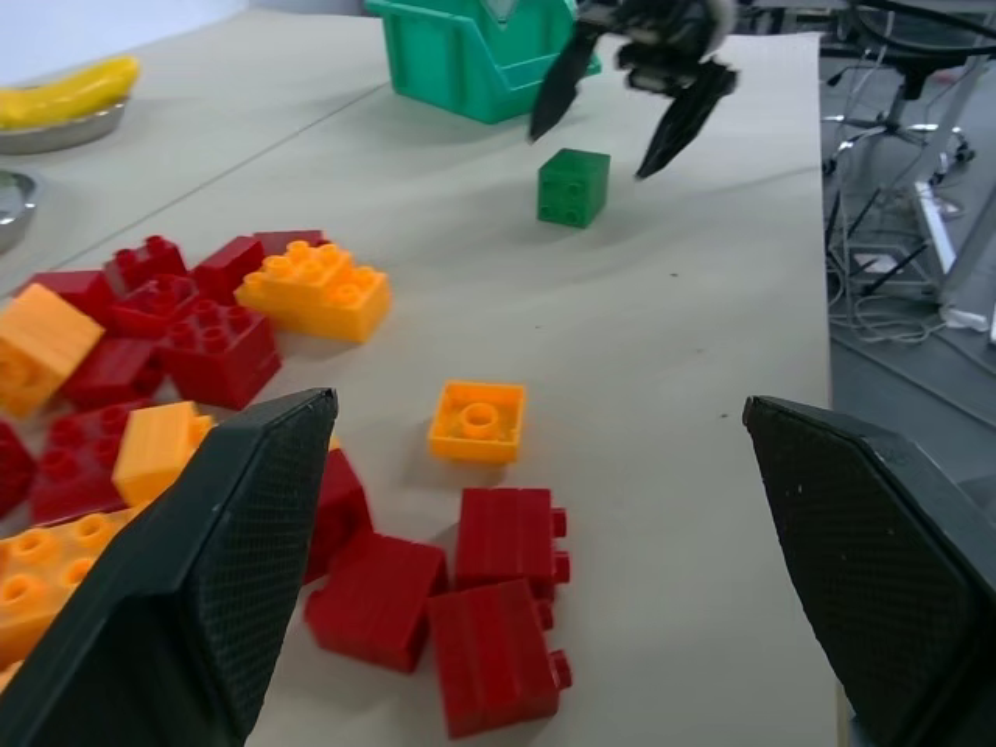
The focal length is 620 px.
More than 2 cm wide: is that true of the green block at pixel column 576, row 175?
Yep.
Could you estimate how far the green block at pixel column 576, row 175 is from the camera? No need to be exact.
Somewhere near 35 cm.
